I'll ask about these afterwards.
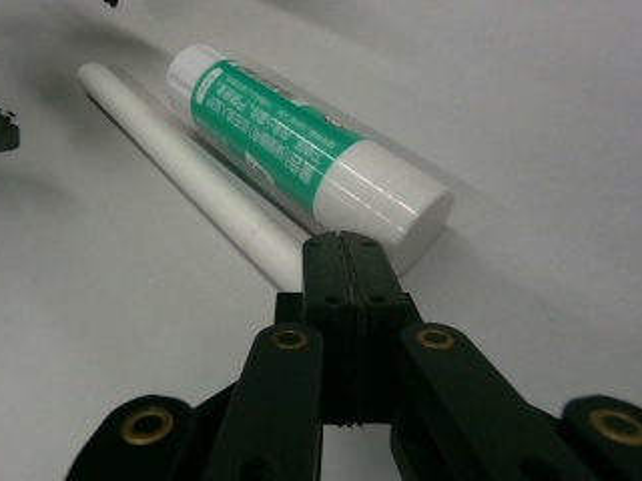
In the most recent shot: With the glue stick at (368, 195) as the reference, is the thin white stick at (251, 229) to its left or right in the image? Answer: Left.
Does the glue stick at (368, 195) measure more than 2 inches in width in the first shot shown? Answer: No.
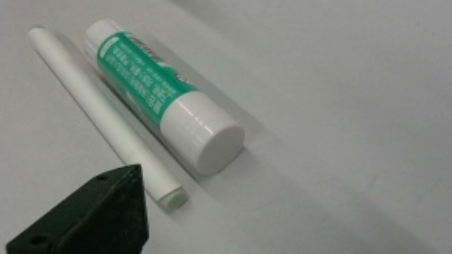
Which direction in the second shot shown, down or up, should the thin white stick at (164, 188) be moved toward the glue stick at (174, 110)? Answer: Up.
